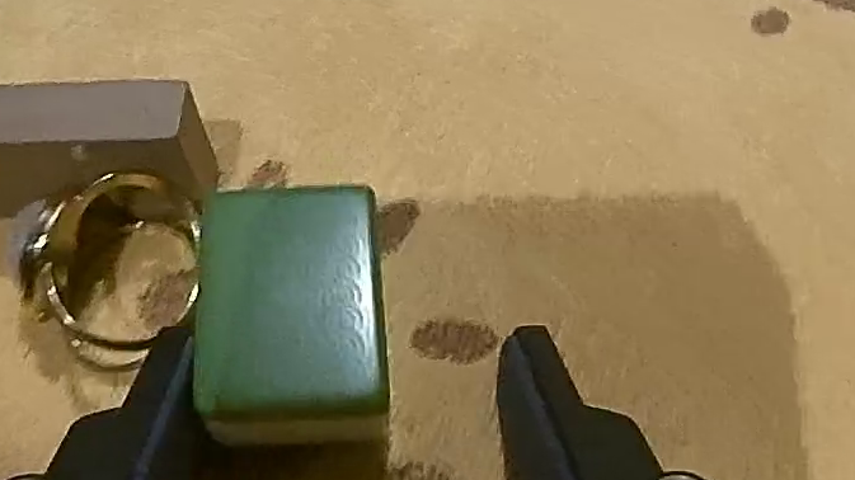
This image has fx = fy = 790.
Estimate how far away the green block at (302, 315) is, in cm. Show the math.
Actual span ~ 2.8 cm
Opposite edges: (195, 320), (380, 312)
Span in the image = sqrt((380 - 195)**2 + (320 - 312)**2) = 185 px
Distance = focal length * actual span / span in the image = 790 * 2.8 / 185 = 12.0 cm
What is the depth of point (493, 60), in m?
0.17
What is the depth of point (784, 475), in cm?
11.1
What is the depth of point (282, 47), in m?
0.18
